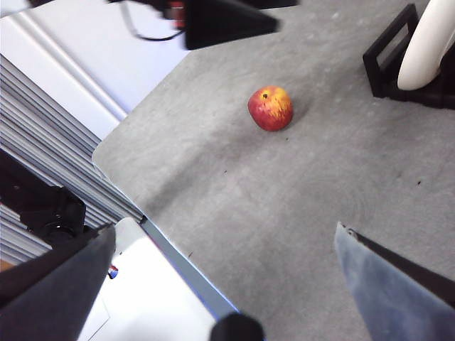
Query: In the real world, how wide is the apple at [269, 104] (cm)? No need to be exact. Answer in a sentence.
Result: In reality, the apple at [269, 104] is 7 cm wide.
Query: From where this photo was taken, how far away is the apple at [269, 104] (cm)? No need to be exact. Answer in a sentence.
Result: The distance from the camera to the apple at [269, 104] is 52 cm.
